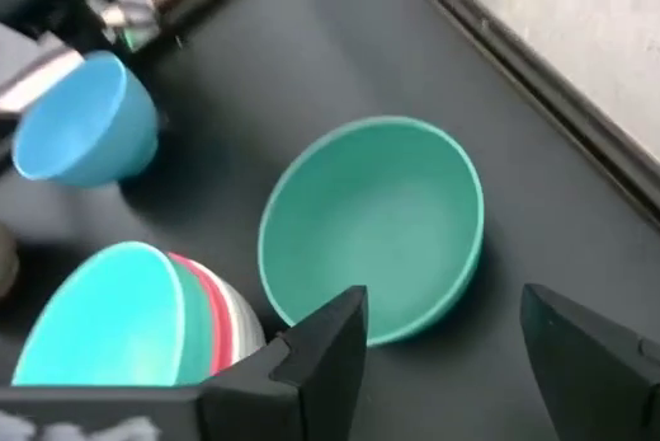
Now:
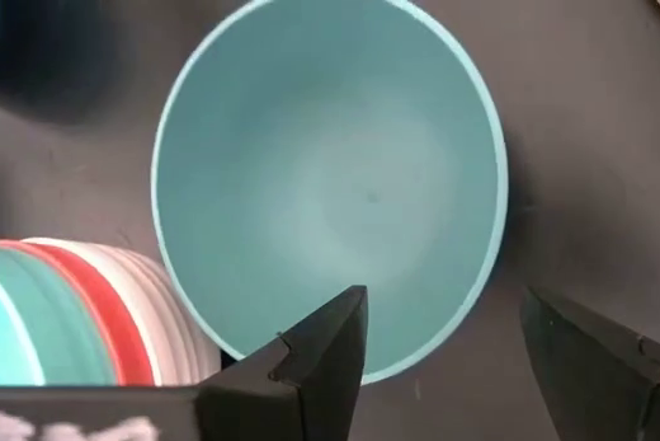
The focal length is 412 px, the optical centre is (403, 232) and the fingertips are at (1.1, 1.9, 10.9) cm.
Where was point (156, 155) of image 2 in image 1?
[263, 230]
